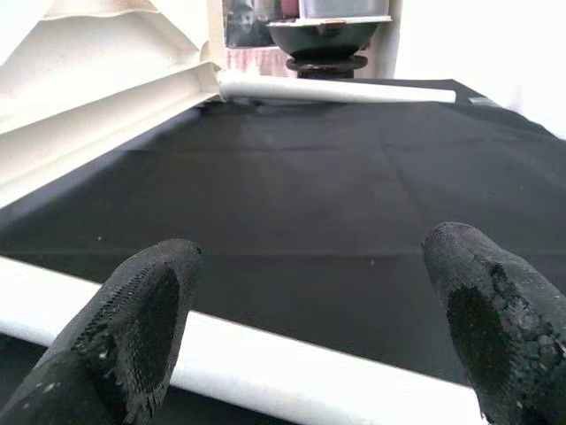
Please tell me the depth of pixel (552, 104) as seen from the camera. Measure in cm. 51.9 centimeters
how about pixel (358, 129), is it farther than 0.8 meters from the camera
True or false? false
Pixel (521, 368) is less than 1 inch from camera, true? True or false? false
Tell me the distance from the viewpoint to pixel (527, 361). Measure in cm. 6.1 centimeters
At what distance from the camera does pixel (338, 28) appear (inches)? 48.3 inches
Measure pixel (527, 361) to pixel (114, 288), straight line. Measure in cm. 7.6 centimeters
